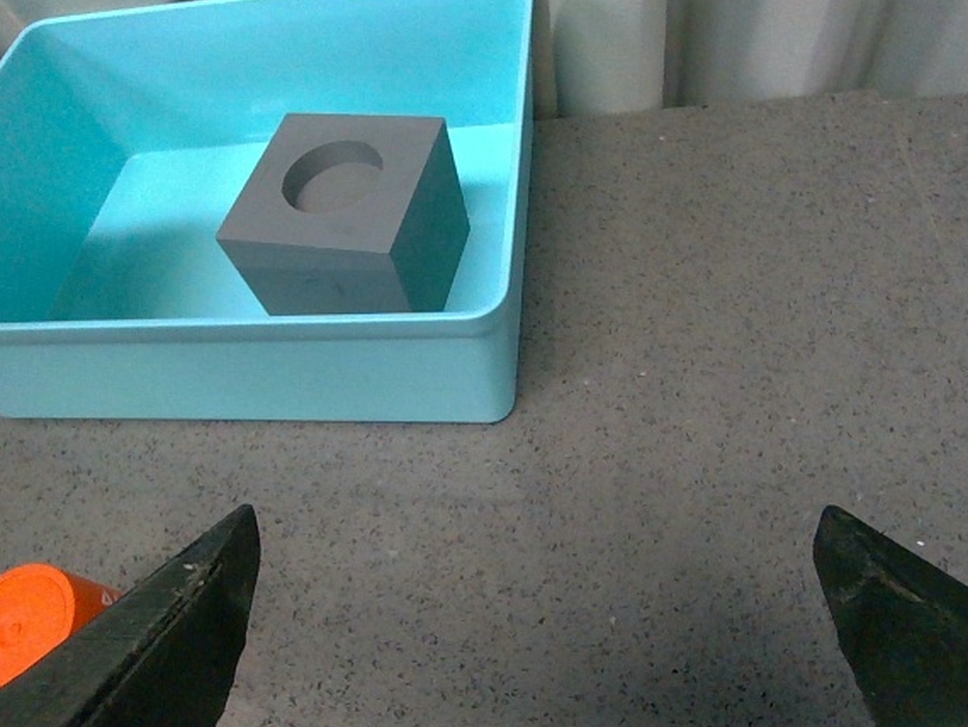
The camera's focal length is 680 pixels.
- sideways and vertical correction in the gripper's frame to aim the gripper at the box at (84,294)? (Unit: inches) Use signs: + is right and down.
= [-9.9, 4.0]
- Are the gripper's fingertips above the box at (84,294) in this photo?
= no
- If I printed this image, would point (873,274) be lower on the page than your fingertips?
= no
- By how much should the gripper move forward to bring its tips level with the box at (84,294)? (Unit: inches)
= 12.4
